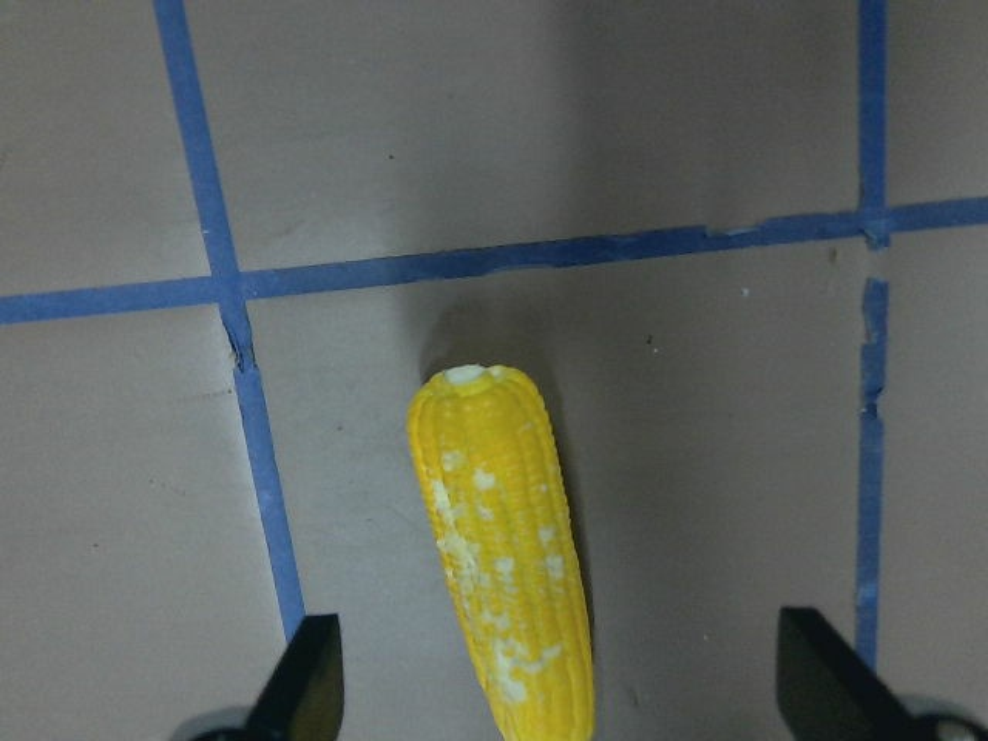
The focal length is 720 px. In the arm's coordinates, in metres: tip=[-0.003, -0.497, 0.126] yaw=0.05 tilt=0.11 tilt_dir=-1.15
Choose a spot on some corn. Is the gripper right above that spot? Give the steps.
Corn: at (504, 554)
Where the gripper would land: (528, 500)
Gap right in the picture ≈ -0.008 m
Gap up in the picture ≈ -0.019 m
Picture right, in the arm's axes = (cos(yaw), sin(yaw)) = (cos(0.05), sin(0.05)) = (0.999, 0.050)
Picture up, in the arm's axes = (-sin(yaw), cos(yaw)) = (-0.050, 0.999)
Move = gap right · picture right + gap up · picture up = -0.008 · (0.999, 0.050) + (-0.019) · (-0.050, 0.999) = (-0.007, -0.019) m
New position = tip + move = (-0.003, -0.497) + (-0.007, -0.019) = (-0.010, -0.516) m
Length of the move = √((-0.007)² + (-0.019)²) = 0.02025 m
Lined up (within 0.02 m)? 0.02025 ≥ 0.02, so no
